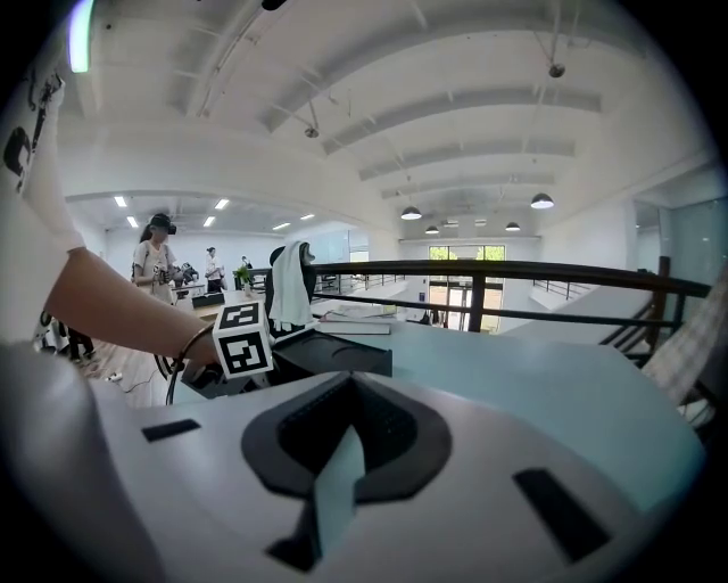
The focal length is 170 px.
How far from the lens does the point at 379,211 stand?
17.454 feet

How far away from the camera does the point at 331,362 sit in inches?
12.80

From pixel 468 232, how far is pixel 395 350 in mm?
6600

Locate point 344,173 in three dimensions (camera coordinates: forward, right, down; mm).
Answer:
(4036, -381, -3076)

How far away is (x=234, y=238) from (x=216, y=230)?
66.9cm

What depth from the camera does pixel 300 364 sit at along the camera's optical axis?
0.32 metres

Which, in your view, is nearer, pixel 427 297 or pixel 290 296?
pixel 290 296

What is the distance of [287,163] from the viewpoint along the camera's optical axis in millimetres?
2859

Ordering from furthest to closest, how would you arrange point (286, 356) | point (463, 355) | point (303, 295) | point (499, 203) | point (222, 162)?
point (499, 203), point (222, 162), point (303, 295), point (463, 355), point (286, 356)

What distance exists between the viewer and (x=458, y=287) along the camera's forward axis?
6.43 meters

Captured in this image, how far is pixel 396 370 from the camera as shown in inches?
15.49

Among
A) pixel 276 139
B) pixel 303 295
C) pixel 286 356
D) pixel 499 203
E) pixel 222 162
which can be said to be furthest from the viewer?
pixel 499 203

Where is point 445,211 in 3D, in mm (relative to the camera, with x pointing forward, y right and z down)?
(5571, 3170, -2875)

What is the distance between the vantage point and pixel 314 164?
131.42 inches

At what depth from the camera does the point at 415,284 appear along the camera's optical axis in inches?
273.12

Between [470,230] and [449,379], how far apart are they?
671.0cm

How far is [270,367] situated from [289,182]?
12.424ft

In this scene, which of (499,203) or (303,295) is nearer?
(303,295)

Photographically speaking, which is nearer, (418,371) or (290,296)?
(418,371)

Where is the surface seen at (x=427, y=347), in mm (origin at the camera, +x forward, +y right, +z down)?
(494, 211, 179)

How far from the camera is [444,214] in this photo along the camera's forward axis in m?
5.62

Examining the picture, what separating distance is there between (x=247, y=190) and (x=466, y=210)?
6.48 m

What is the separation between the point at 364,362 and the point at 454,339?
379 millimetres
